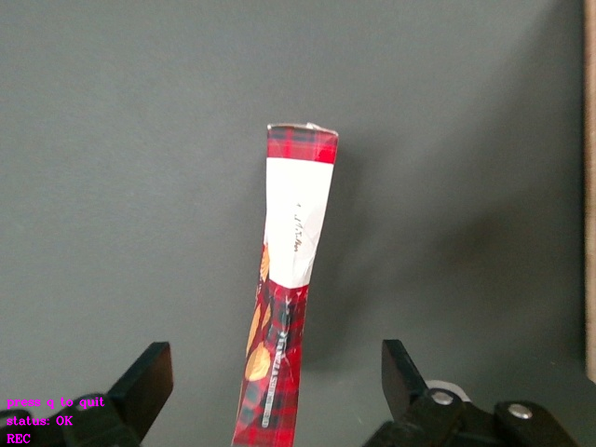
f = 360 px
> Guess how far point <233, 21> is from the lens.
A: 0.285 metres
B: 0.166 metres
A
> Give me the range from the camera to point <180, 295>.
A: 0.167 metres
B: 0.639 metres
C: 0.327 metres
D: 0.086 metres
C
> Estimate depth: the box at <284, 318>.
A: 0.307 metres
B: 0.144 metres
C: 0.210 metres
C
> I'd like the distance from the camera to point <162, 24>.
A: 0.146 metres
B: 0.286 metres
B
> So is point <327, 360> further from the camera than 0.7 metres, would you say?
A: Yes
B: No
B
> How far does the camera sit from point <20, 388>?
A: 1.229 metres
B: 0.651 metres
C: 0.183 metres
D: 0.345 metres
D
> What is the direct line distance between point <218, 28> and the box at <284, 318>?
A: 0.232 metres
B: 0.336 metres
A
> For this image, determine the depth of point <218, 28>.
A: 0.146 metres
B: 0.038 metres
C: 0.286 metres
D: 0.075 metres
C
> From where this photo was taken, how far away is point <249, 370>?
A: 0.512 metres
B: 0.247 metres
B
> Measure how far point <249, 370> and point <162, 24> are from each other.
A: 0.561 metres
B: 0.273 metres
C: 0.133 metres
B
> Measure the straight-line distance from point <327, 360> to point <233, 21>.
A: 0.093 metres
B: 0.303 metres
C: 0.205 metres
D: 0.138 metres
B
